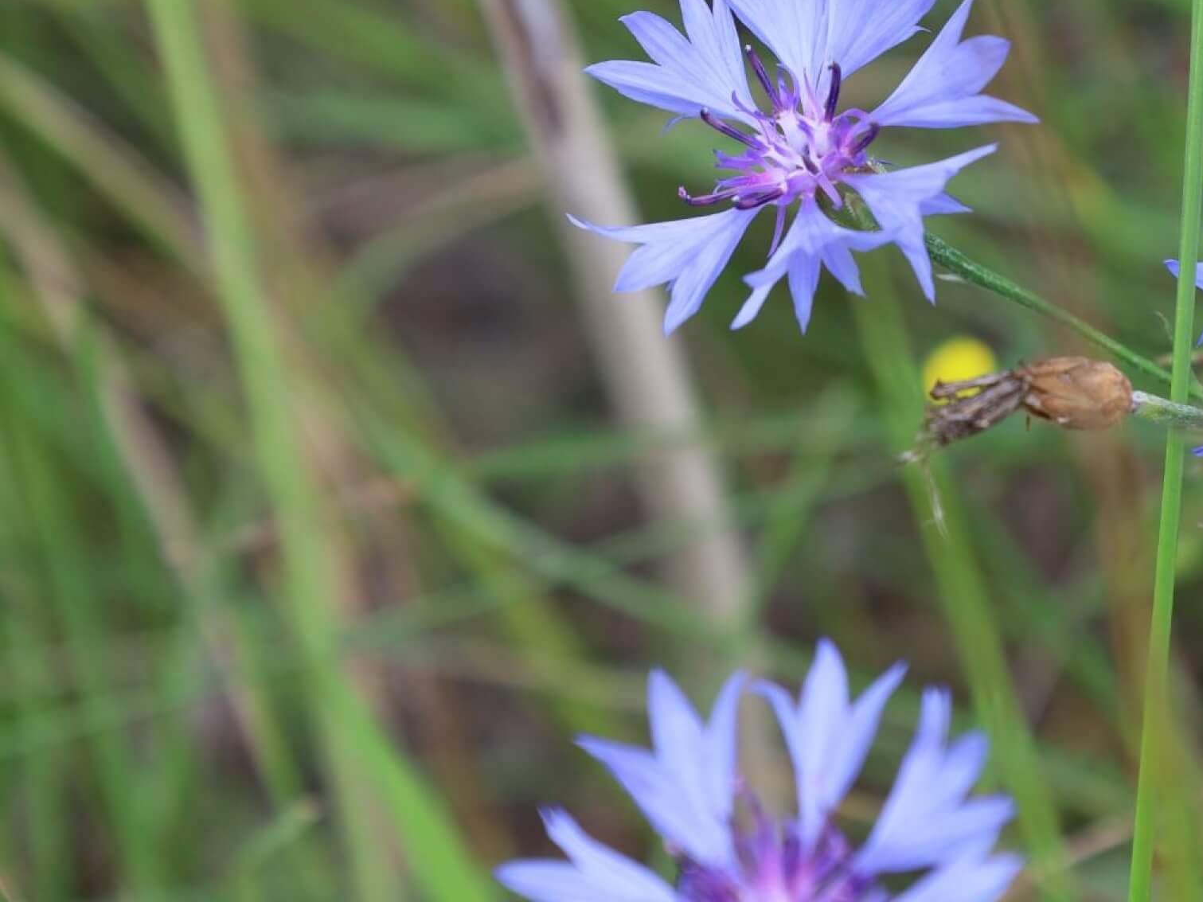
(1) What's the range from the camera to the blue cornflower @ column 802, row 117? Report lengths in m. A rough figure will do. Reply in plain English.
Solution: The z-distance from the camera to the blue cornflower @ column 802, row 117 is 0.25 metres.
(2) How far is the blue cornflower @ column 802, row 117 located from the brown withered bud @ column 1026, row 395? Report lengths in m. A rough figure will do. Reply in plain English.
Solution: Straight-line distance, the blue cornflower @ column 802, row 117 to the brown withered bud @ column 1026, row 395: 0.04 metres.
(3) How long is the brown withered bud @ column 1026, row 395, measured along its longest visible side? Report lengths in m. A rough figure will do. Reply in plain English.
Solution: Along its longest axis, the brown withered bud @ column 1026, row 395 measures 0.02 metres.
